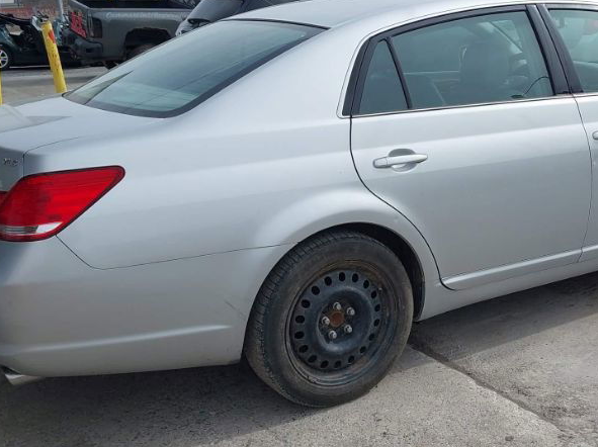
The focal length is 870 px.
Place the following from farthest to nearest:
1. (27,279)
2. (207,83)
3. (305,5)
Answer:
(305,5), (207,83), (27,279)

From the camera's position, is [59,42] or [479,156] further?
[59,42]

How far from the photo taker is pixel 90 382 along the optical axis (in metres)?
3.92

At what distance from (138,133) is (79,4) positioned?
1375 cm

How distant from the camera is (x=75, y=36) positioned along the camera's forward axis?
16.2 metres

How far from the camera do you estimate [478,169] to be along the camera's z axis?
366 cm

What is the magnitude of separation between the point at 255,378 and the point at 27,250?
129 cm

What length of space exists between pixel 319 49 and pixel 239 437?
5.12 ft

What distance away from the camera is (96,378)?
395 centimetres

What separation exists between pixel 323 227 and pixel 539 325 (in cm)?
156

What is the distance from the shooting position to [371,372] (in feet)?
11.8

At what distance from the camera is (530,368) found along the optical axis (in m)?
3.79

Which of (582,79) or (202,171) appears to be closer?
(202,171)

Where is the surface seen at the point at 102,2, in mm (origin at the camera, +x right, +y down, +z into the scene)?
(-3701, -4200, 16967)

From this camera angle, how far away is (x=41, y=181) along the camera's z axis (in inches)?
118

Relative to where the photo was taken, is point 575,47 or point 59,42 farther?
point 59,42

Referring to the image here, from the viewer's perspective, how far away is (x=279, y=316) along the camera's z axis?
3.30 m

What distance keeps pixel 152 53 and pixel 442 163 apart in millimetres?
1724

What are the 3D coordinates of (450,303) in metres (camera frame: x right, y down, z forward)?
(0.67, 0.35, 3.80)

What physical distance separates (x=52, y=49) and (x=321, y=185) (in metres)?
9.95

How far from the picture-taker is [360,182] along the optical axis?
339 cm

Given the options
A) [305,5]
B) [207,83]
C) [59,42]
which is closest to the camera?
[207,83]

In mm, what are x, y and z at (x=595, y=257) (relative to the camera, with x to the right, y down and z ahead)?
(1441, 165, 4134)
